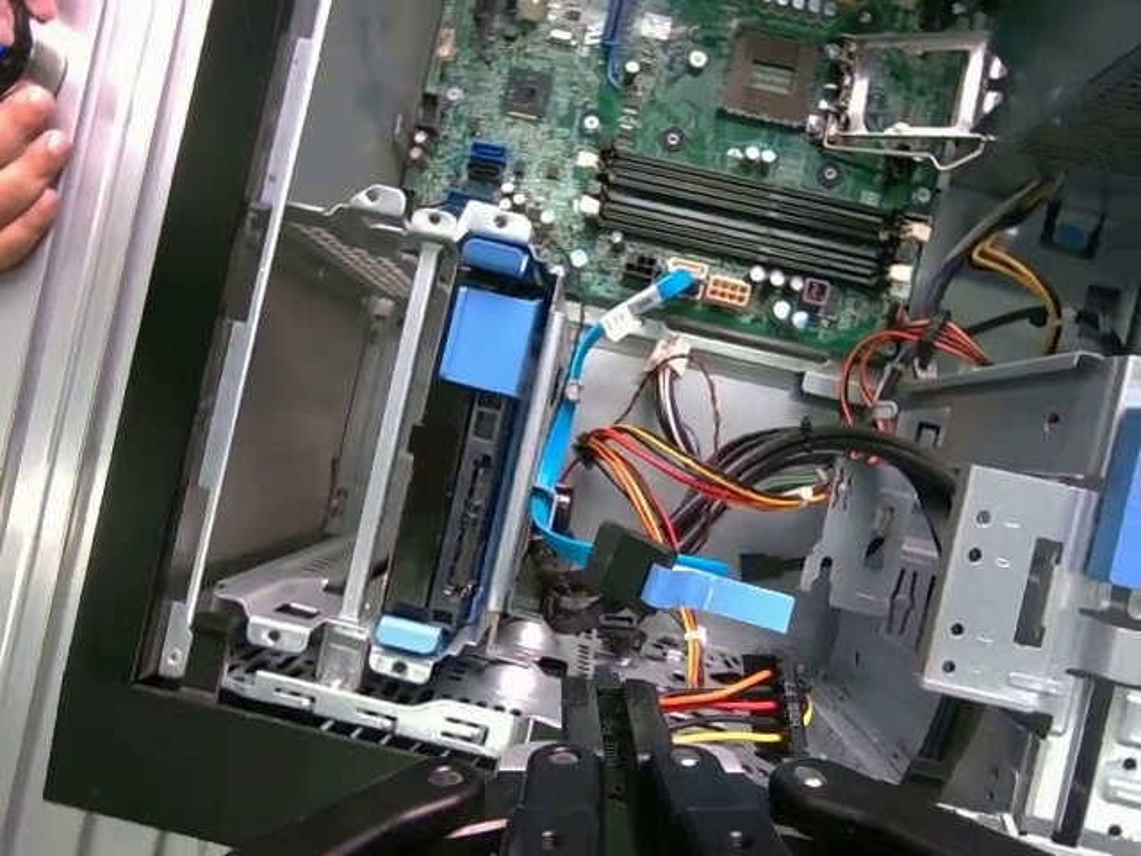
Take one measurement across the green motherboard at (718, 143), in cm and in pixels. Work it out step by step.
Actual span ≈ 24.3 cm
Edge pixels: (428, 86), (935, 187)
Span in pixels = √((935 − 428)² + (187 − 86)²) = 517 px
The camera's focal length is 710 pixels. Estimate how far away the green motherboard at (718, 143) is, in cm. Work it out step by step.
Depth = focal length × actual span ÷ span in pixels = 710 × 24.3 ÷ 517 = 33.4 cm
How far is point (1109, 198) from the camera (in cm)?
31.8
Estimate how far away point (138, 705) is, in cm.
17.9
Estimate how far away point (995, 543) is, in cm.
18.2
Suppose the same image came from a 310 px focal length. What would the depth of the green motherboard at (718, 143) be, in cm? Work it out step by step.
Depth = focal length × actual span ÷ span in pixels = 310 × 24.3 ÷ 517 = 14.6 cm
